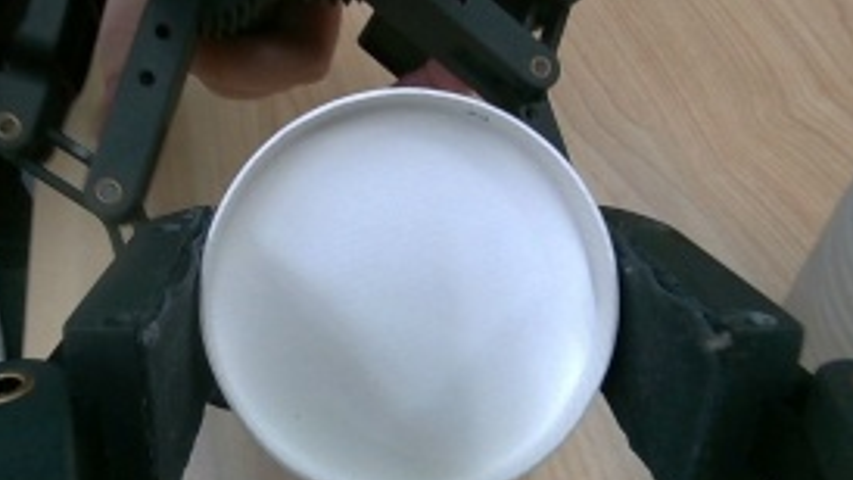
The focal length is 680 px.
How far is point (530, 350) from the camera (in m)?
0.086
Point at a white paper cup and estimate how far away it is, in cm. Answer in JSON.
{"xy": [406, 316], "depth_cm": 8.7}
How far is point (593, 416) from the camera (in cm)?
20.2
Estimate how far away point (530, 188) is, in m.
0.088
